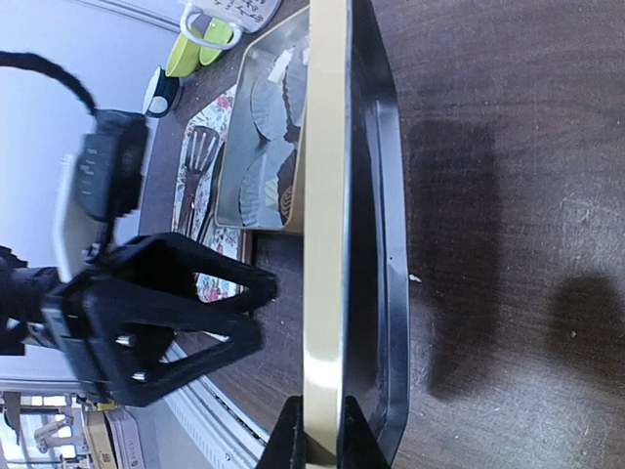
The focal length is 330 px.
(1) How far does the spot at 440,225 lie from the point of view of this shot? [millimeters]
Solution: Estimated at 188 mm.
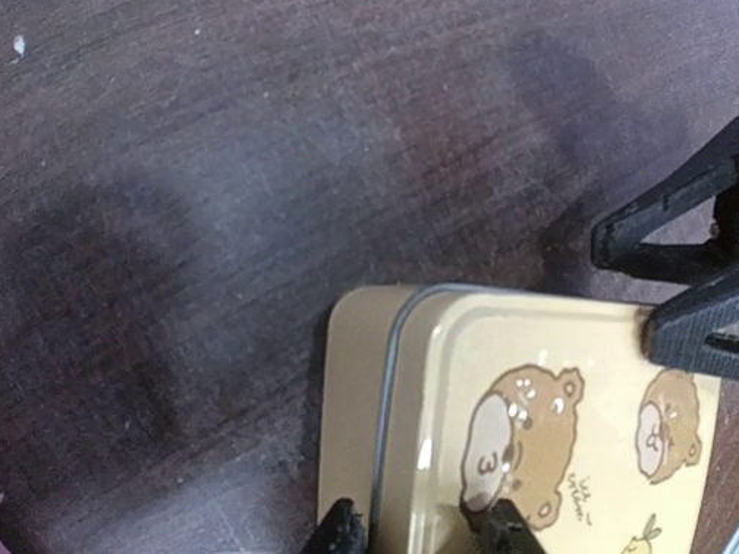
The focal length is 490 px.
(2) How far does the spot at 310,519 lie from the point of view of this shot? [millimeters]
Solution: Estimated at 130 mm.
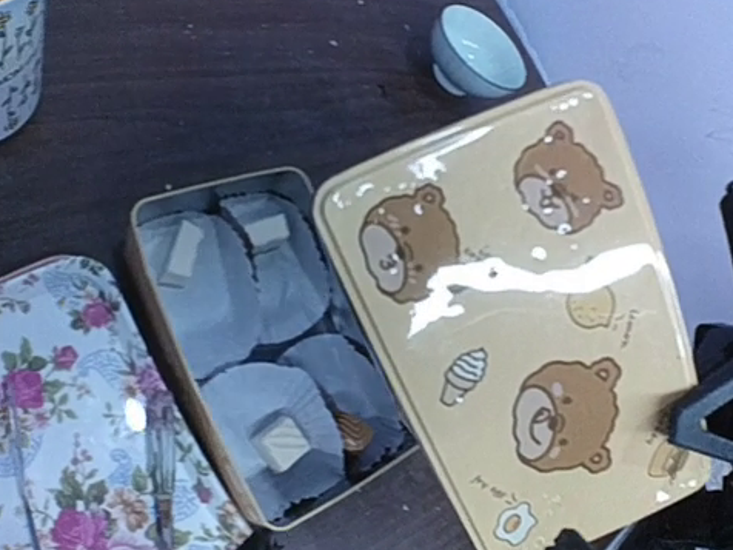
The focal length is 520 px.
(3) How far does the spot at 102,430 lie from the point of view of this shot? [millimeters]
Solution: Estimated at 249 mm.
